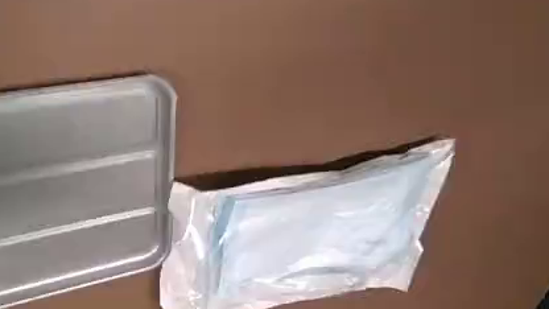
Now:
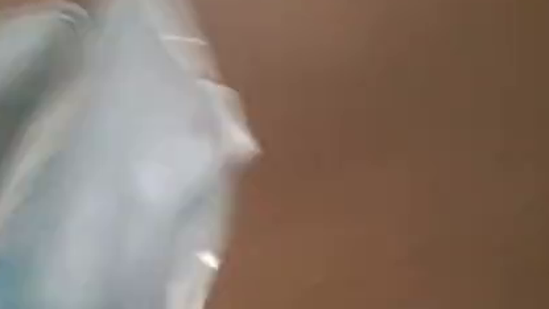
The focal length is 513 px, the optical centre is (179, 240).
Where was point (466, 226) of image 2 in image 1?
[420, 265]
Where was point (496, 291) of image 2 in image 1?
out of view
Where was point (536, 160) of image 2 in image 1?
[481, 219]
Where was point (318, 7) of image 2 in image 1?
[348, 103]
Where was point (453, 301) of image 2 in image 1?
out of view
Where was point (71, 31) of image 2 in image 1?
[161, 112]
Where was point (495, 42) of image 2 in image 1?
[470, 134]
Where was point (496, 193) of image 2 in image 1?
[447, 242]
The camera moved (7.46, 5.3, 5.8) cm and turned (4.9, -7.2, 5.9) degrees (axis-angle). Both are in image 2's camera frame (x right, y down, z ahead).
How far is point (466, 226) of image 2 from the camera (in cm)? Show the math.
In image 1: (420, 265)
Lens distortion: small
Without the rotation = (420, 265) rotated by (-4.9, 7.2, -5.9) degrees = (510, 282)
Shift in y = 282 - 226 = 56 px
Pixels from centre = 282 - 240 = 42 px
Depth = (focal length · move down - pixels from centre · move ahead) / shift = (513 · 5.3 - 42 · 5.8) / 56 = (2718.9 - 243.6) / 56 = 2475.3 / 56 = 44.2 cm
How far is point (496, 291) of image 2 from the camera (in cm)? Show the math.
In image 1: out of view, so can't triangulate
Depth by eye ≈ 50.2 cm
